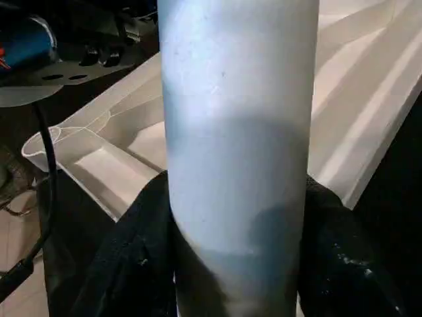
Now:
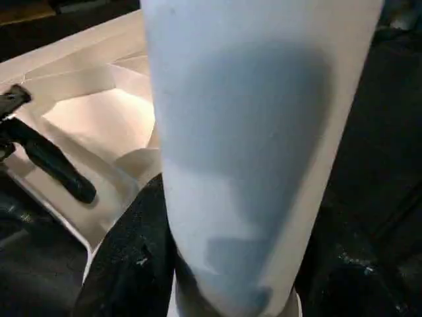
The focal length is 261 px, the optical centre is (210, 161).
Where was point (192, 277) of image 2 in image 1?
on the gripper
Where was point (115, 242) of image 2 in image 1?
on the gripper
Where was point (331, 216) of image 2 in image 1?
on the gripper
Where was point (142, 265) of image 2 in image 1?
on the gripper
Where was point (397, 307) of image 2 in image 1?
on the gripper
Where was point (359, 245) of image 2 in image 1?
on the gripper
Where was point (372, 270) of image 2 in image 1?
on the gripper
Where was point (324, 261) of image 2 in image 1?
on the gripper
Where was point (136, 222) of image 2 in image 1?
on the gripper
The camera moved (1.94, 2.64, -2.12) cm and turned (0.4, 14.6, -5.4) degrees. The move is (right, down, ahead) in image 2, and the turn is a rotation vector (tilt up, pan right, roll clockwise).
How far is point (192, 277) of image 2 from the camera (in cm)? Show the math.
Match in image 1: it moves with the camera, so can't triangulate
Depth ≈ 7.2 cm
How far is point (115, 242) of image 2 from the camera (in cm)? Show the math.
Match in image 1: it moves with the camera, so can't triangulate
Depth ≈ 6.4 cm
